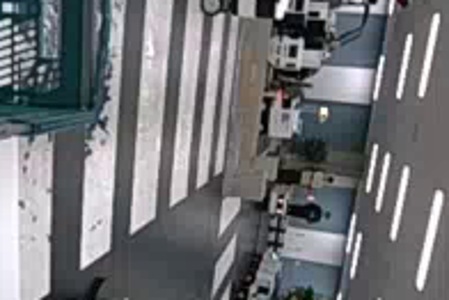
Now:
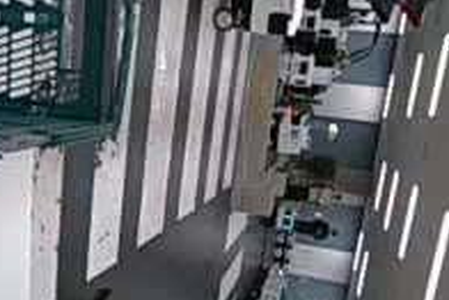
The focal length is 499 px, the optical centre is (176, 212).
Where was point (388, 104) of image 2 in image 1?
[378, 85]
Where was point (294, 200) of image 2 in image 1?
[286, 184]
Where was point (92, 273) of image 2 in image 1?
[86, 262]
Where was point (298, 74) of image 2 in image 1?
[288, 57]
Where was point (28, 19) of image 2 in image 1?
[6, 9]
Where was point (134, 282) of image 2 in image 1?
[127, 270]
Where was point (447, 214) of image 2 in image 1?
[438, 194]
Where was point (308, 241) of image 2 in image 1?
[301, 225]
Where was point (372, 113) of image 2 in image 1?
[362, 95]
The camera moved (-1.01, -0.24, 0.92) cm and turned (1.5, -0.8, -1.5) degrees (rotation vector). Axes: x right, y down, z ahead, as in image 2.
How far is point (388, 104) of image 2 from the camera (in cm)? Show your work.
Match in image 1: (378, 85)
Lens distortion: small
With the camera's turn undone = (378, 85) rotated by (-1.5, 0.8, 1.5) degrees = (388, 104)
Shift in x = 388 - 388 = 0 px, too small to triangulate
Estimated depth ≈ 1222.4 cm
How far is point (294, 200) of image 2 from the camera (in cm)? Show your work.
Match in image 1: (286, 184)
Lens distortion: small
With the camera's turn undone = (286, 184) rotated by (-1.5, 0.8, 1.5) degrees = (294, 200)
Shift in x = 294 - 294 = 0 px, too small to triangulate
Estimated depth ≈ 1294.0 cm
